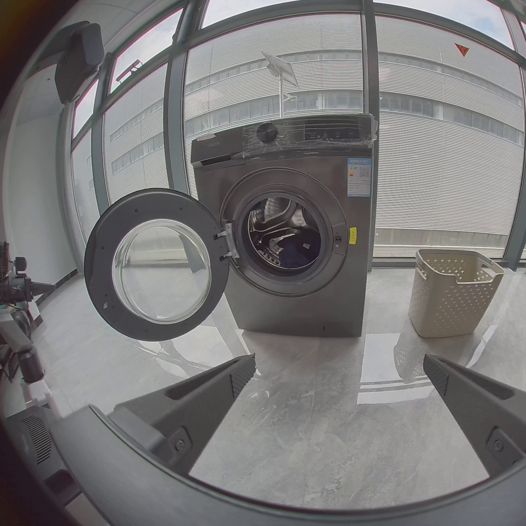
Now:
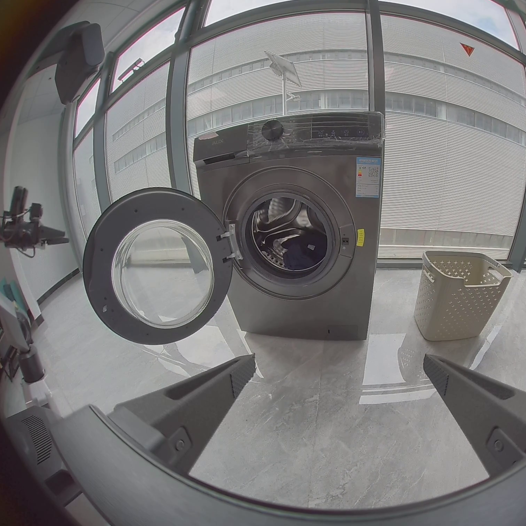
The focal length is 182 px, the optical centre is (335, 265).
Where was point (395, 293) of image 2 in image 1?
[390, 291]
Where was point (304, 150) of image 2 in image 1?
[298, 151]
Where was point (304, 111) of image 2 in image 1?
[301, 111]
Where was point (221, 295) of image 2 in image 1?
[218, 293]
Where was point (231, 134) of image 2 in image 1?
[228, 136]
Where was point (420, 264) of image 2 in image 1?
[414, 262]
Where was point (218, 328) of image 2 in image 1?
[216, 328]
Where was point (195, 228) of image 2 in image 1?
[193, 228]
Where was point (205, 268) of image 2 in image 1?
[203, 267]
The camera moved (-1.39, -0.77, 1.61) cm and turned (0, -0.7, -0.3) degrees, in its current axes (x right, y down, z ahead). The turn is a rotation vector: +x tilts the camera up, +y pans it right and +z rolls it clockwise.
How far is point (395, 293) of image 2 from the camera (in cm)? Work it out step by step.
Match in image 1: (390, 291)
Lens distortion: small
Corrected for the turn = (390, 291) rotated by (0, 0.7, 0.3) degrees = (392, 291)
Shift in x = 392 - 395 = -3 px, too small to triangulate
Estimated depth: about 108.0 cm
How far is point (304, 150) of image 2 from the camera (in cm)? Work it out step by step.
Match in image 1: (298, 151)
Lens distortion: too large to triangulate
Estimated depth: about 43.1 cm
